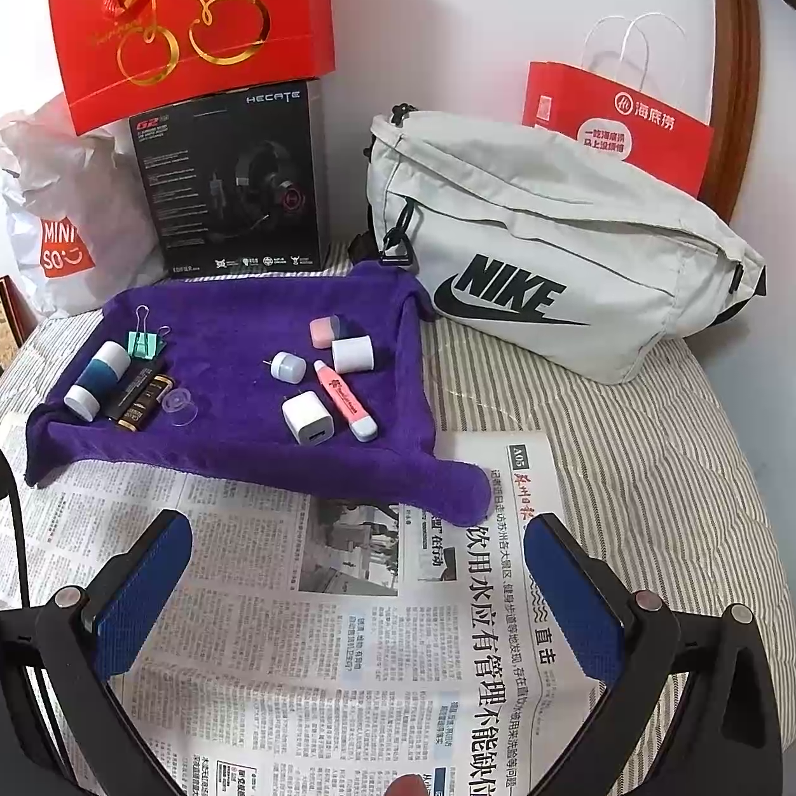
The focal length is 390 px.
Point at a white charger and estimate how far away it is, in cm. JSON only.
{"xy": [308, 418], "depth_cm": 26.8}
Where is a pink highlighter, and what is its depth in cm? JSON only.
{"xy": [346, 400], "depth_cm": 29.5}
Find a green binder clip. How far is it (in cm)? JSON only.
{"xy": [144, 342], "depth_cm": 34.8}
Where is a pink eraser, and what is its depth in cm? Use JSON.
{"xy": [325, 329], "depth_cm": 34.3}
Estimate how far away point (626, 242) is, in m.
0.246
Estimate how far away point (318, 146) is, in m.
0.372
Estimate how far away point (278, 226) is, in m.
0.409
